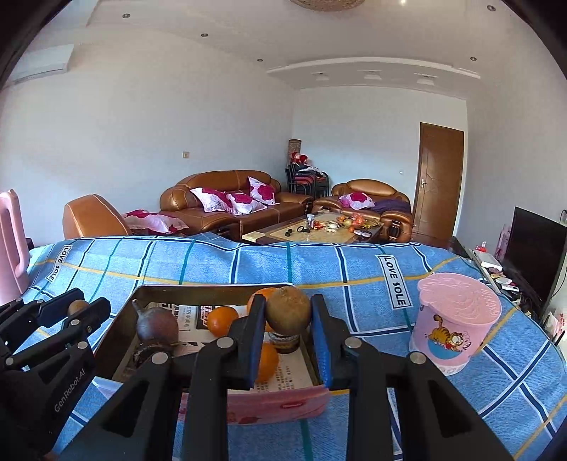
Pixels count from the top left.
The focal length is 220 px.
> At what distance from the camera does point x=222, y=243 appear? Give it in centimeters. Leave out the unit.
35.6
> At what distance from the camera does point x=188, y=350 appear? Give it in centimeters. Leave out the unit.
19.6
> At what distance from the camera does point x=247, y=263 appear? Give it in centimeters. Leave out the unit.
31.0
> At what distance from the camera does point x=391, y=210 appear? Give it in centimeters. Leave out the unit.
296.8
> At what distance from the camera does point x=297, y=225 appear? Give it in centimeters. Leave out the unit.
184.4
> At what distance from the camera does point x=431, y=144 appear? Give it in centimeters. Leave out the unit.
300.9
